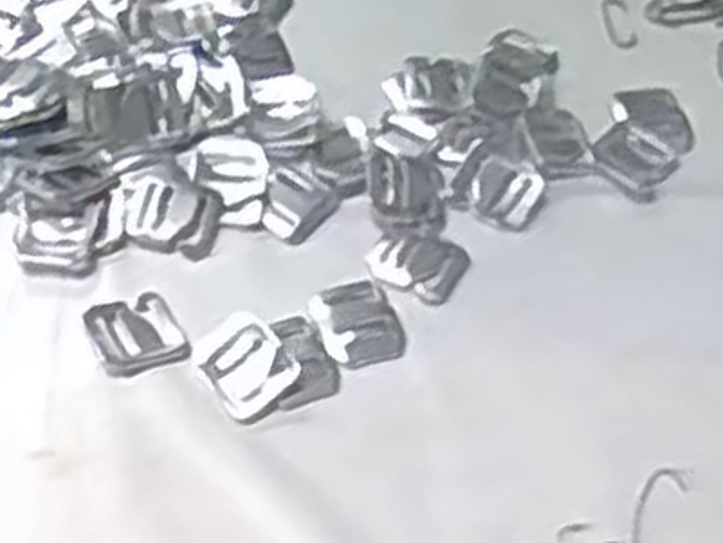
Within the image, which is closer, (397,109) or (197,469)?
(197,469)

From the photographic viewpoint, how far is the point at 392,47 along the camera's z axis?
1.989ft

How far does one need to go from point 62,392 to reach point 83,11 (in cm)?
19.6

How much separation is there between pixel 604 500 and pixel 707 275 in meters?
0.122

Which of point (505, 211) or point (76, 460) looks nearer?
point (76, 460)

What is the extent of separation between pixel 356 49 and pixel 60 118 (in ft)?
0.461

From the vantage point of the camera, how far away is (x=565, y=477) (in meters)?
0.483

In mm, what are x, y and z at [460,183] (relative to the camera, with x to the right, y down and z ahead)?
(40, -36, 555)

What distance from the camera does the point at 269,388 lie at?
47.9cm

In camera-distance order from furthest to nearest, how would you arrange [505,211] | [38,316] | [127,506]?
[505,211] > [38,316] > [127,506]

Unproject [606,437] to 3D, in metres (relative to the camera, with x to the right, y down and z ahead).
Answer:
(0.091, 0.062, 0.499)

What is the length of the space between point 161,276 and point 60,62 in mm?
113

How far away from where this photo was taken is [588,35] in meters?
0.626

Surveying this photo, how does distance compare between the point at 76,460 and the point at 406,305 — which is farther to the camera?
the point at 406,305

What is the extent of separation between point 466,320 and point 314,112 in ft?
0.368

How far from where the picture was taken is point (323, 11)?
24.37 inches

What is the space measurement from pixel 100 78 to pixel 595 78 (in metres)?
0.220

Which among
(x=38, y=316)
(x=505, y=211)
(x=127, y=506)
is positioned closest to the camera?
(x=127, y=506)

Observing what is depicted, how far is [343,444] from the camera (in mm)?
476

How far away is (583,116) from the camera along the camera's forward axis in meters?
0.590

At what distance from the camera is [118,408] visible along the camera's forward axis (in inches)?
18.46

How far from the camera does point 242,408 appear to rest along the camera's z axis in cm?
47.6

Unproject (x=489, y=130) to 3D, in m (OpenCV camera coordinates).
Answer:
(0.053, -0.059, 0.572)
